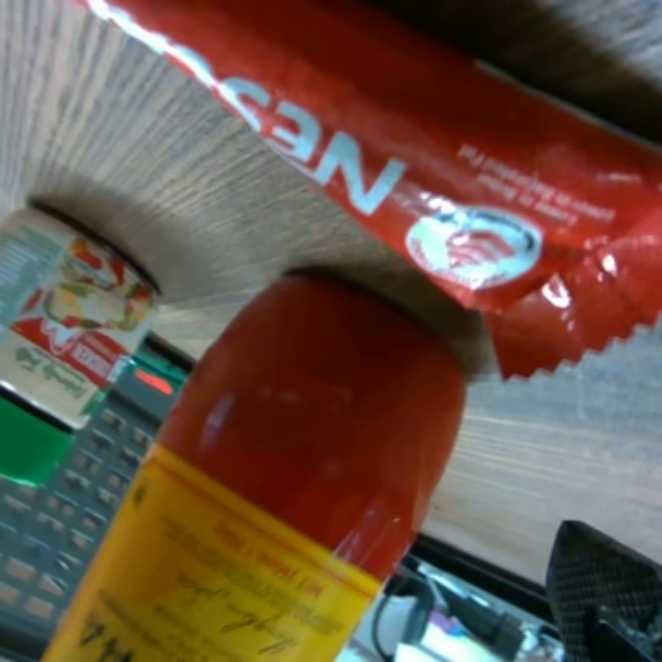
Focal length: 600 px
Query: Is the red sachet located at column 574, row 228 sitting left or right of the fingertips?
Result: right
